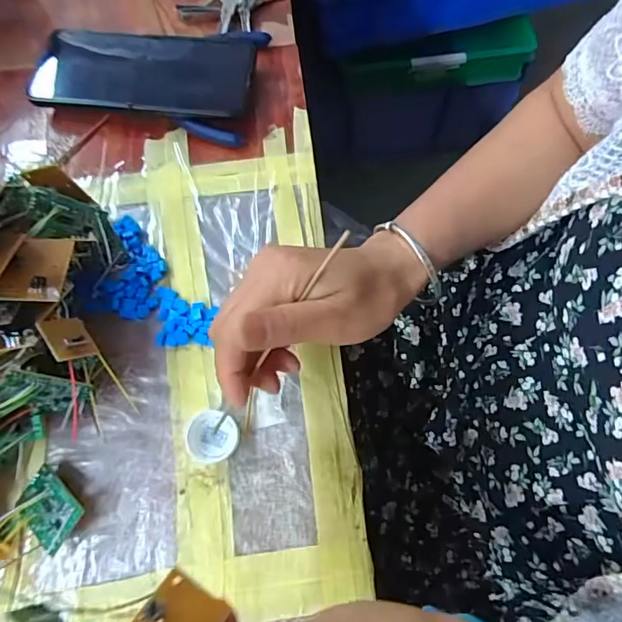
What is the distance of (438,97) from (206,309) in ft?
3.131

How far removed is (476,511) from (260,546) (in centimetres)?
17.7

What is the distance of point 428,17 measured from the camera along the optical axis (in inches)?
31.89

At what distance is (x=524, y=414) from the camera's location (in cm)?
32.0

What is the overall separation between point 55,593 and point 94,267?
0.659 feet

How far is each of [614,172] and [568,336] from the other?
0.087 metres

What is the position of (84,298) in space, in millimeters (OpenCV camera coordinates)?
(-156, -9, 333)

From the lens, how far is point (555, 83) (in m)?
0.340

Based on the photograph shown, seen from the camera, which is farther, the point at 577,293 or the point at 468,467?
the point at 468,467

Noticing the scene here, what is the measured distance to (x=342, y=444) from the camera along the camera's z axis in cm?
29.8

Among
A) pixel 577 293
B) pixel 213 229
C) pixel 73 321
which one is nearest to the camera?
pixel 577 293

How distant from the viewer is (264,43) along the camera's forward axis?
418mm

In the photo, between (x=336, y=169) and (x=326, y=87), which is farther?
(x=336, y=169)

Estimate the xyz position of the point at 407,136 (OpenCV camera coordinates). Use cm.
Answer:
(24.7, -44.6, 118.7)

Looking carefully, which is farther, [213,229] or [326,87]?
[326,87]

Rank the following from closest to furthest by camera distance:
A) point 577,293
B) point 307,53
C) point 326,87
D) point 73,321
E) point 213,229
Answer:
1. point 577,293
2. point 73,321
3. point 213,229
4. point 307,53
5. point 326,87

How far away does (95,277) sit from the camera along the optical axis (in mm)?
340

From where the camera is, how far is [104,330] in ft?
1.075

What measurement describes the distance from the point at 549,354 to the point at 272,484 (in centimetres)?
19.5

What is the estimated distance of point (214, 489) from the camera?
294 millimetres

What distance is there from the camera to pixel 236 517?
288 mm

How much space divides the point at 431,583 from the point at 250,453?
7.92 inches

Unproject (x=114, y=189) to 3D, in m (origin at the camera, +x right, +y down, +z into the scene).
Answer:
(-0.154, -0.096, 0.373)
